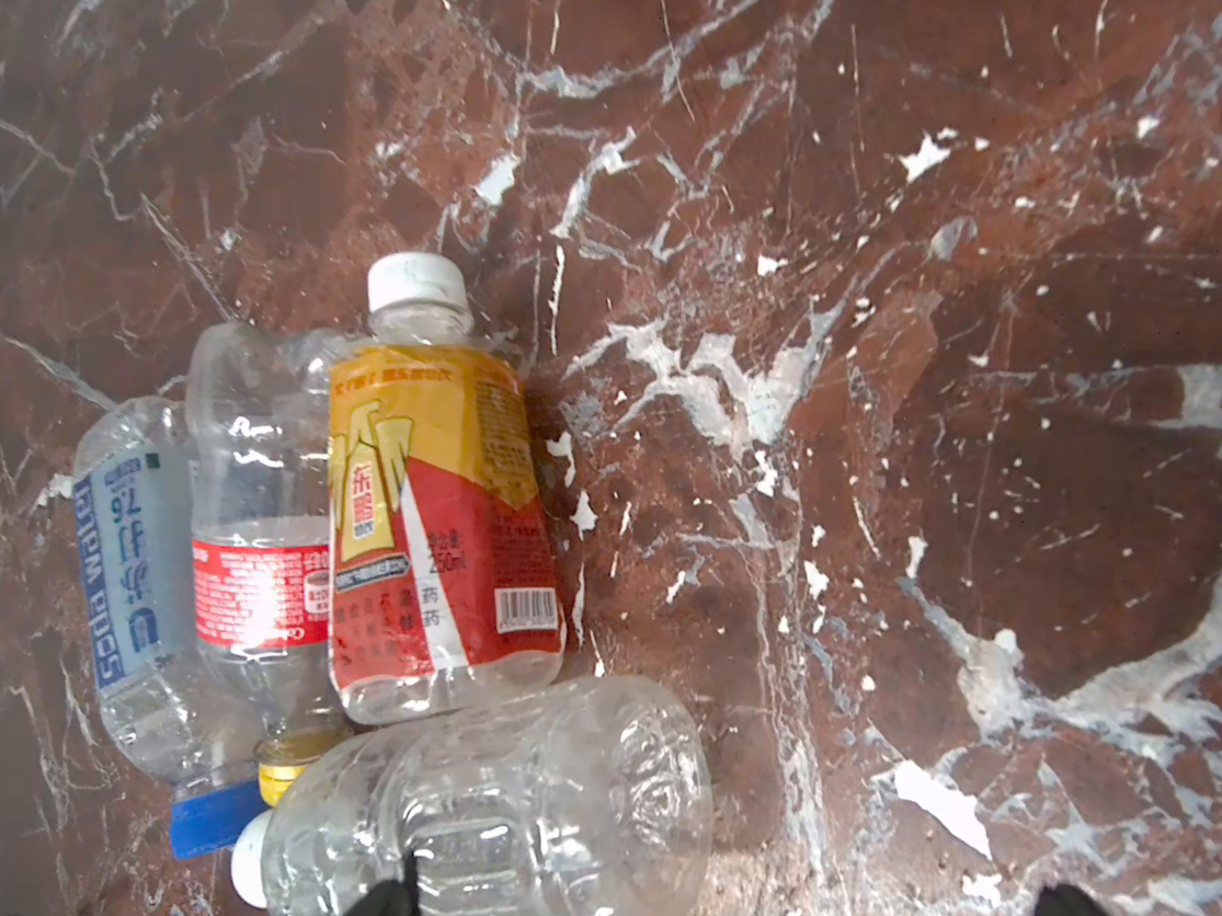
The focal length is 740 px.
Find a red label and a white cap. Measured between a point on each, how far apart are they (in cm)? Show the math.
Red label: pixel (263, 591), depth: about 23.9 cm
White cap: pixel (417, 276), depth: about 23.5 cm
Gap in the image plane: about 10.6 cm
Depth gap = 23.9 - 23.5 = 0.4 cm
Total distance = sqrt(gap in the image plane^2 + depth gap^2) = sqrt(10.6^2 + 0.4^2) = 10.6 cm
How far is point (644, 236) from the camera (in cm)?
24.2
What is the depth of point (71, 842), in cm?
38.8
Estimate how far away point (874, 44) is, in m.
0.209
